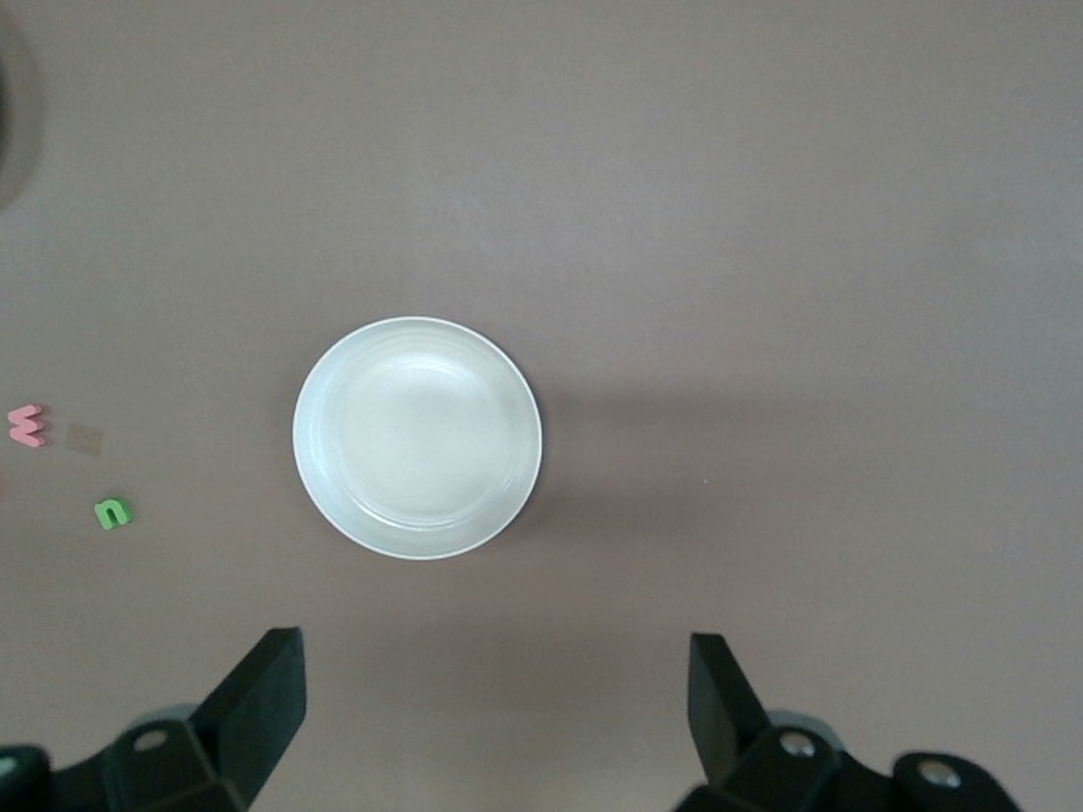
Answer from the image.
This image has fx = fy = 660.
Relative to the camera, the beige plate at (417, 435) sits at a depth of 0.54m.
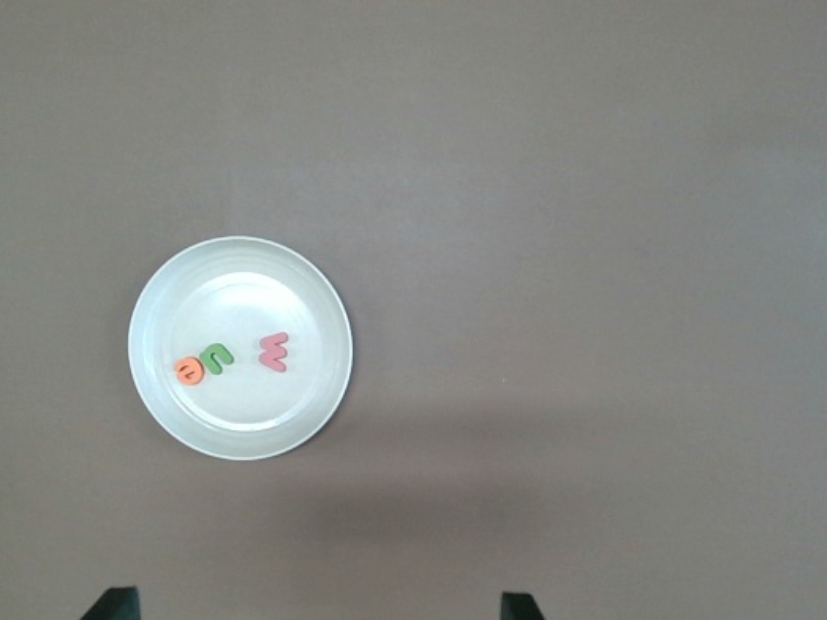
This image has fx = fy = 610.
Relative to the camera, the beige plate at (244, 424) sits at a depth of 0.57m.
